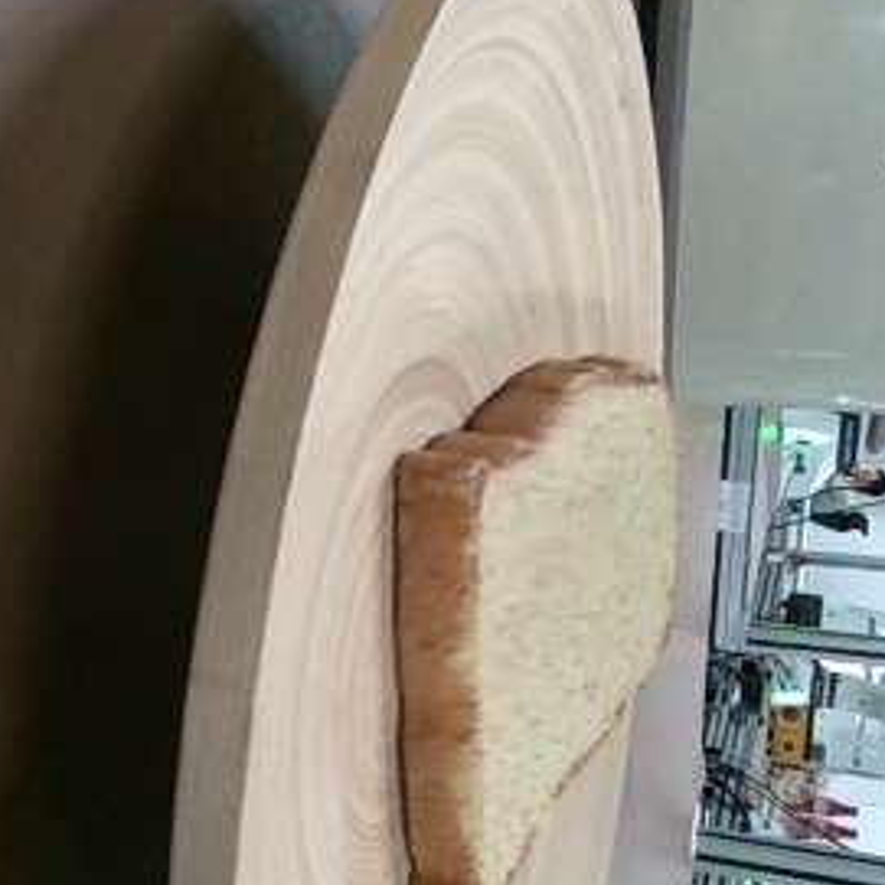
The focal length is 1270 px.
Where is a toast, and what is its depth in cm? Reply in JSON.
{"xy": [537, 612], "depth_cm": 28.7}
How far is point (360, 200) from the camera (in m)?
0.152
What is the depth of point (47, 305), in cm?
17.2
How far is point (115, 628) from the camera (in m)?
0.195
